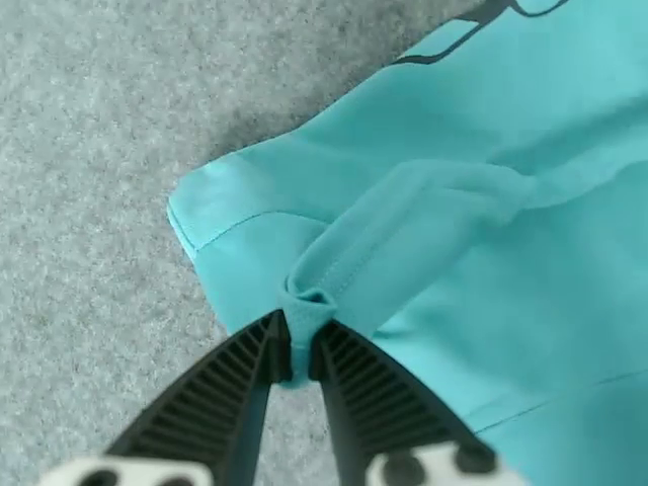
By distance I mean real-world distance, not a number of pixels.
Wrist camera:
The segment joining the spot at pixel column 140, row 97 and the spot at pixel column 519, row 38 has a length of 0.169m.
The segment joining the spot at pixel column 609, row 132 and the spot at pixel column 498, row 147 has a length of 0.042m.
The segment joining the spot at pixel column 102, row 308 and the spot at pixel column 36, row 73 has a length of 0.123m.
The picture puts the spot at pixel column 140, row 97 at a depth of 0.221m.
